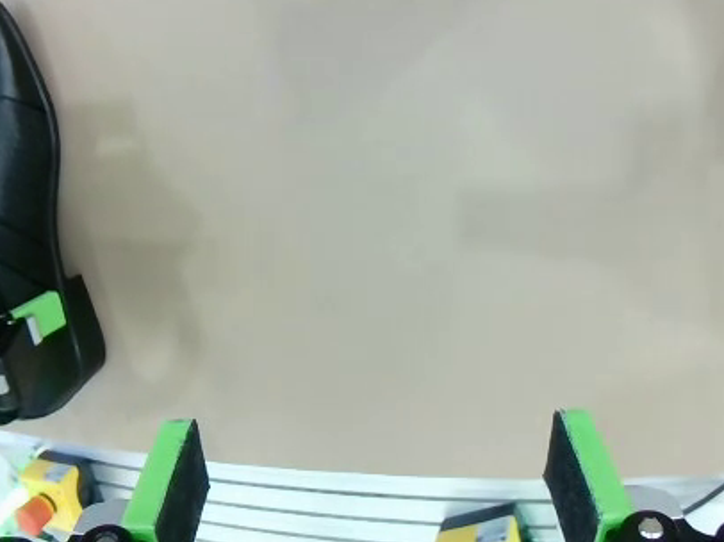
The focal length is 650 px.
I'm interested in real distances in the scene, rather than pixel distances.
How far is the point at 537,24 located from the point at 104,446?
42.1 centimetres

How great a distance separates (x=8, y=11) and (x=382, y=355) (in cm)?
33.2

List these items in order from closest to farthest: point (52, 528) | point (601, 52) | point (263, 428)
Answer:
point (601, 52)
point (263, 428)
point (52, 528)

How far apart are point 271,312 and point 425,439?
0.388ft

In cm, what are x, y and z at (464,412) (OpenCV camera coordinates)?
(5.9, 8.2, 36.4)

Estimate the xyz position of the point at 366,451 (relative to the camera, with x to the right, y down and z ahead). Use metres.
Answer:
(0.003, 0.113, 0.393)

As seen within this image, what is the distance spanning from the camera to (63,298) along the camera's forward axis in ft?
1.266

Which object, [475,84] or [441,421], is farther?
[441,421]

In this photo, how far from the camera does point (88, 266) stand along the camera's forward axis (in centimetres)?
41.0

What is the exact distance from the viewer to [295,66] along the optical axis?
0.325 meters

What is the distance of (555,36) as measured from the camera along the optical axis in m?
0.284

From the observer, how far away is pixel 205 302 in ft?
1.279

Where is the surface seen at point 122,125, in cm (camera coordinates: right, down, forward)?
(-14.5, -8.7, 36.7)

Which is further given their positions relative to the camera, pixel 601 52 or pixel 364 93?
pixel 364 93

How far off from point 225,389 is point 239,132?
0.544ft

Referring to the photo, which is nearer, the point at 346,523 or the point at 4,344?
the point at 4,344

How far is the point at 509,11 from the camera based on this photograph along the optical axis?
0.286 meters

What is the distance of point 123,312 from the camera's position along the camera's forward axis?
41.3 cm

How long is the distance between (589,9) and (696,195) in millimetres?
104

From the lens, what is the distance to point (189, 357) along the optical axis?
0.408 m

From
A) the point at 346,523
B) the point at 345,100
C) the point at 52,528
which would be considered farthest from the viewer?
the point at 52,528

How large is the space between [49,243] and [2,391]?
0.116m

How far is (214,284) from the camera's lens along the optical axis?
38.3cm
